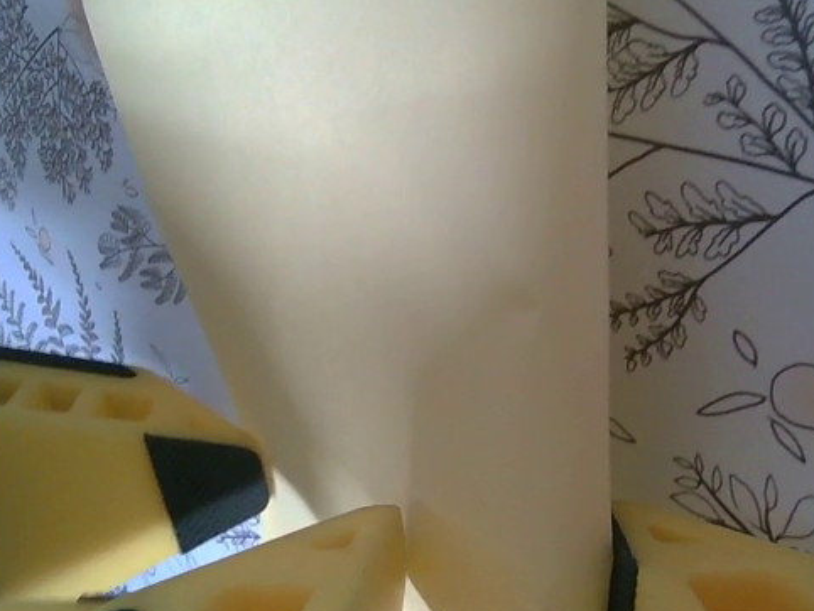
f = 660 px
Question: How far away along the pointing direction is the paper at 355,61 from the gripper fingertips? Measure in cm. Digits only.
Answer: 3.5

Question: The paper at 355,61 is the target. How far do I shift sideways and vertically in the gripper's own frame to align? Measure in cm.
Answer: 2.2 to the left, then 6.0 up

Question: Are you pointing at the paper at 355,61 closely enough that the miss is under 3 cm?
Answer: No

